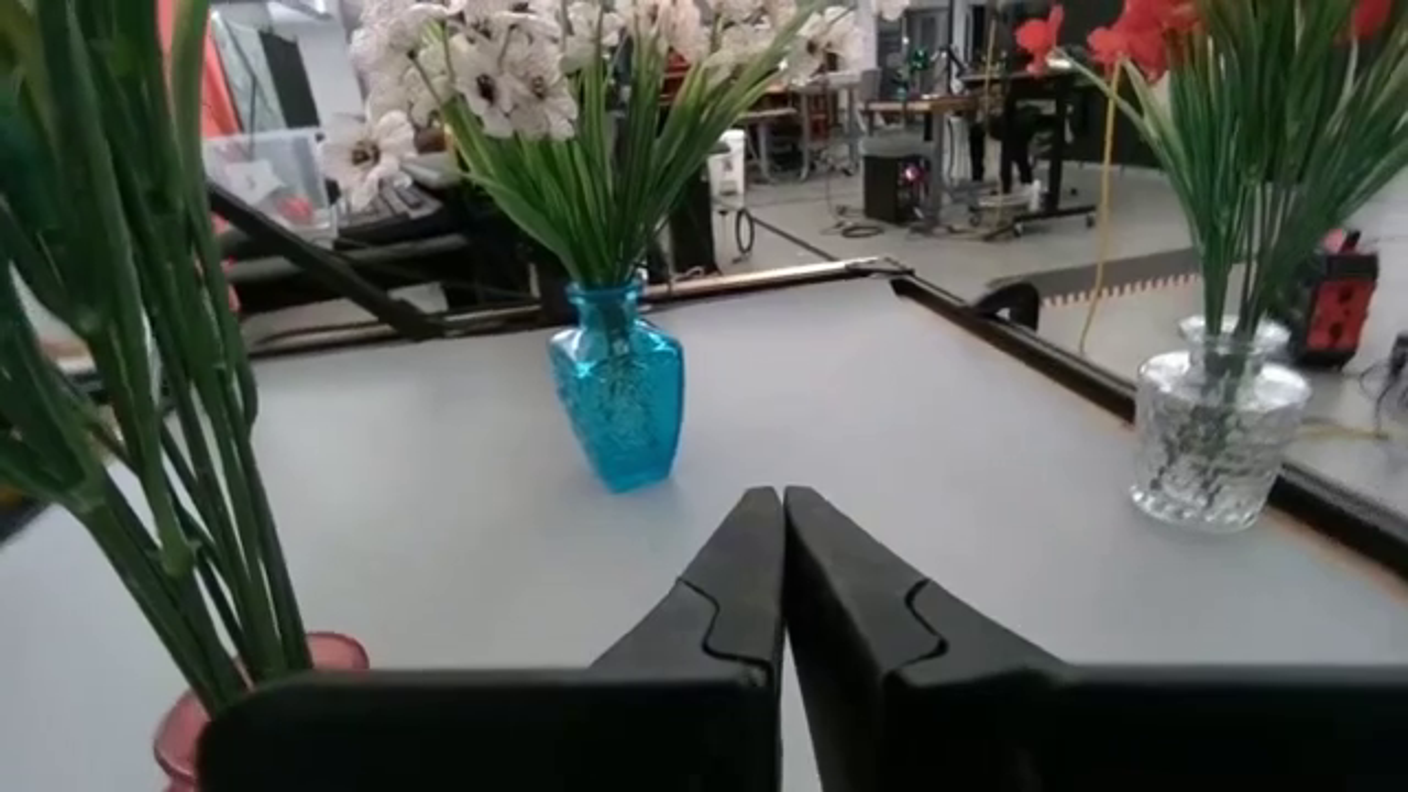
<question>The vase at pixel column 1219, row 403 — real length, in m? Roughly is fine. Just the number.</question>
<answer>0.11</answer>
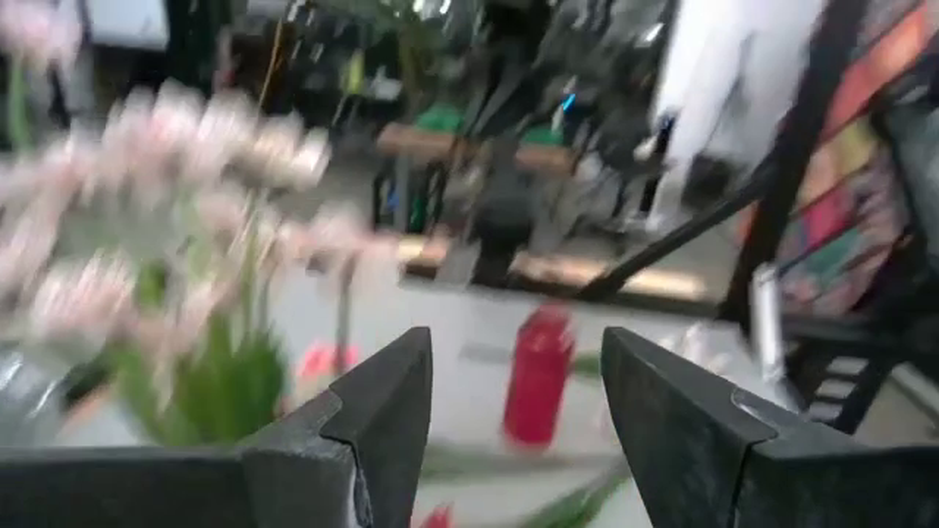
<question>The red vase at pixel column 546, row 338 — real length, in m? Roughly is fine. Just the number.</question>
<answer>0.14</answer>
